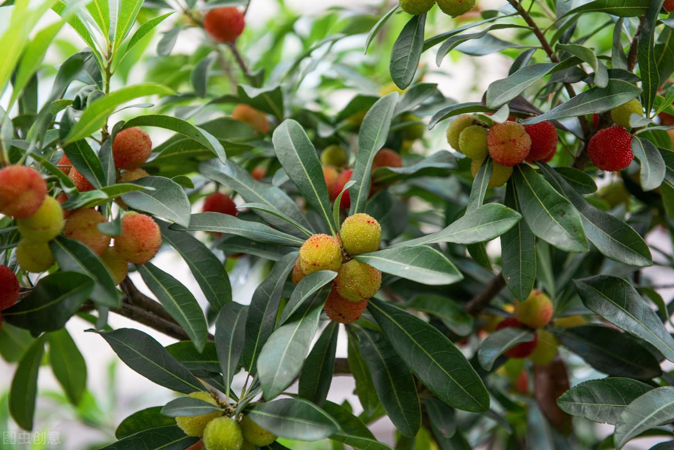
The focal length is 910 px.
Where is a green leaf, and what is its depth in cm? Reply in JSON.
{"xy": [370, 148], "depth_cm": 42.3}
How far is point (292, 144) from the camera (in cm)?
41.8
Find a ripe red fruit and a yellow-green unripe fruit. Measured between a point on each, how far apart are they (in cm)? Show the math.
Ripe red fruit: pixel (611, 149), depth ≈ 39.1 cm
Yellow-green unripe fruit: pixel (358, 281), depth ≈ 37.4 cm
Gap across the image ≈ 12.2 cm
Depth gap = 39.1 - 37.4 = 1.7 cm
Total distance = √(gap across the image² + depth gap²) = √(12.2² + 1.7²) = 12.3 cm
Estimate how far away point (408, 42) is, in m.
0.404
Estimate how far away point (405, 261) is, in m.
0.359
